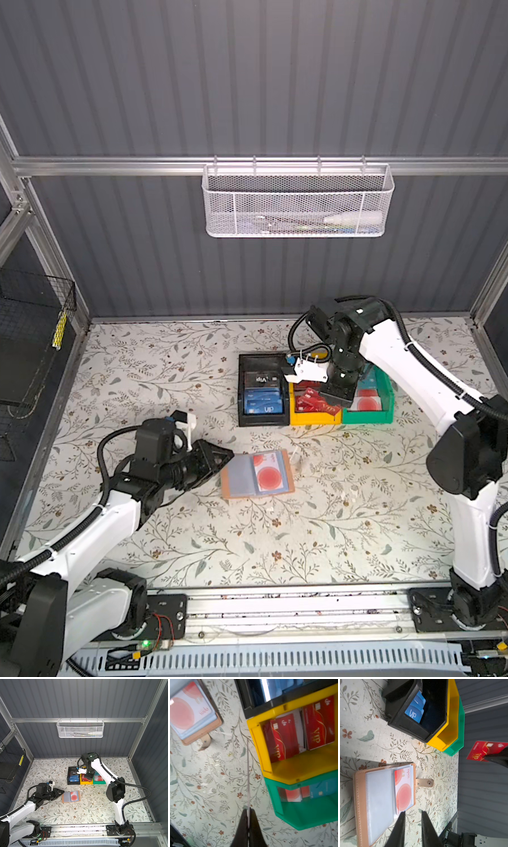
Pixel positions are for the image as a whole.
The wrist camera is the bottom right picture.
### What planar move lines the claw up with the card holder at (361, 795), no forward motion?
About 2.5 inches to the left and 0.2 inches up.

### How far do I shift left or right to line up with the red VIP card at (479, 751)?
6.2 inches to the right.

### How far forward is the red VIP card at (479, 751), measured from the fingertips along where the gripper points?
5.8 inches.

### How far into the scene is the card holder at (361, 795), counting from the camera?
4.5 inches, roughly.

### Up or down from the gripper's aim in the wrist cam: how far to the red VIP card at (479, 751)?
Approximately 0.4 inches up.

